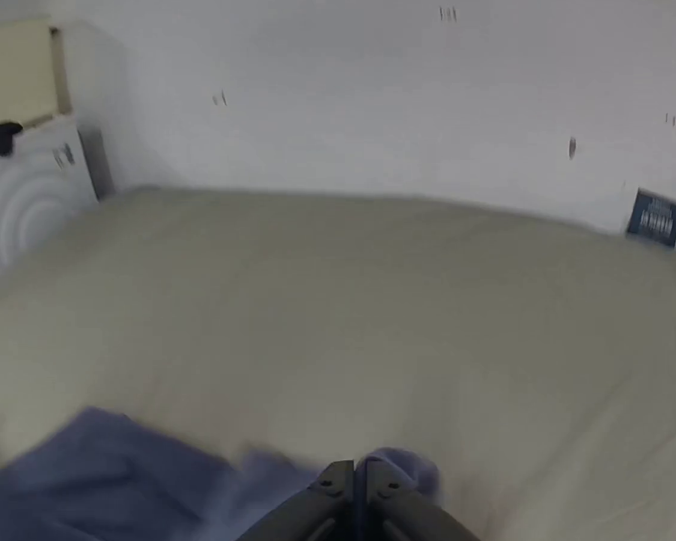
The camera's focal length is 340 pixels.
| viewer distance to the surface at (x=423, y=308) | 0.45 metres. |
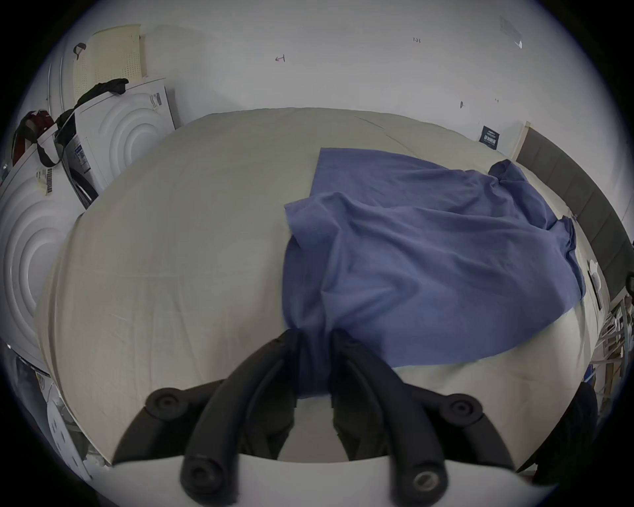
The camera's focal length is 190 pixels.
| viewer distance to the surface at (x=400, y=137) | 0.39 metres. |
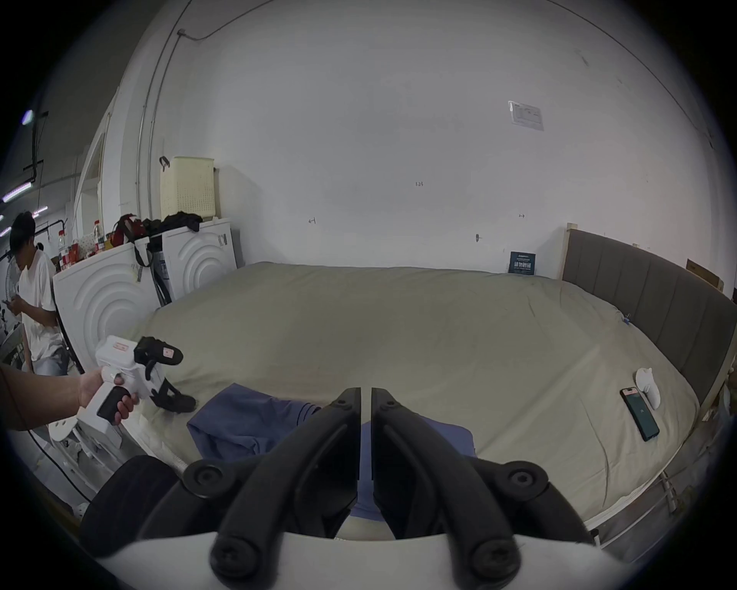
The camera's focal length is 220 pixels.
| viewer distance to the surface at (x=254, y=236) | 1.40 metres. |
